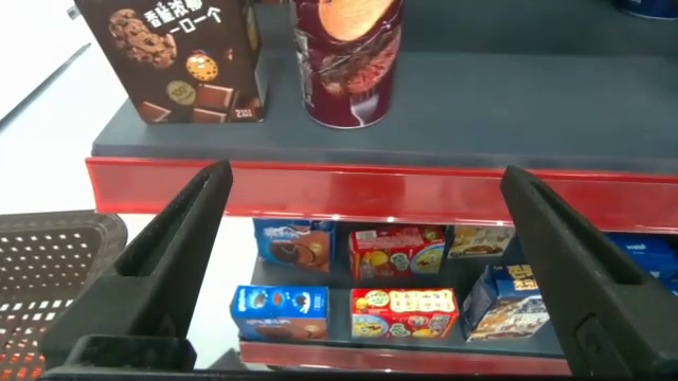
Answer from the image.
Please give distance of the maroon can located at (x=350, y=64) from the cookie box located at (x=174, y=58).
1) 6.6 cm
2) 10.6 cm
2
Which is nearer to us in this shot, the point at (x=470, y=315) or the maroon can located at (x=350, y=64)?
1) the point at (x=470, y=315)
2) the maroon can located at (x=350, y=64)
2
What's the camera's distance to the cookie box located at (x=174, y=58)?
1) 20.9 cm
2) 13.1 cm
1
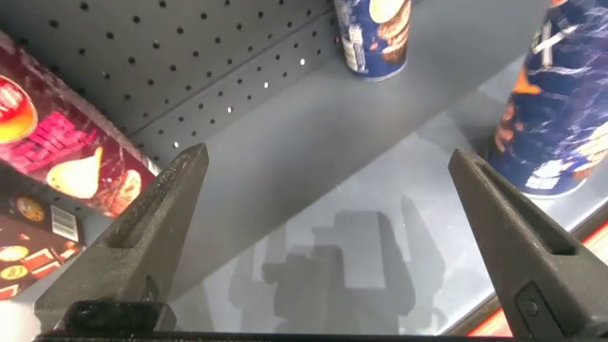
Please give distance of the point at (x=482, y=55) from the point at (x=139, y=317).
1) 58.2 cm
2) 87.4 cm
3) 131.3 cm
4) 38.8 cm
4
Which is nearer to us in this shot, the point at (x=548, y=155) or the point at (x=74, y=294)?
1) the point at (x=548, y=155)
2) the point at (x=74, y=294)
2
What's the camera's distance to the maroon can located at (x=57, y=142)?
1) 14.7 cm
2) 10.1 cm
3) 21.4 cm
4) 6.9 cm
3
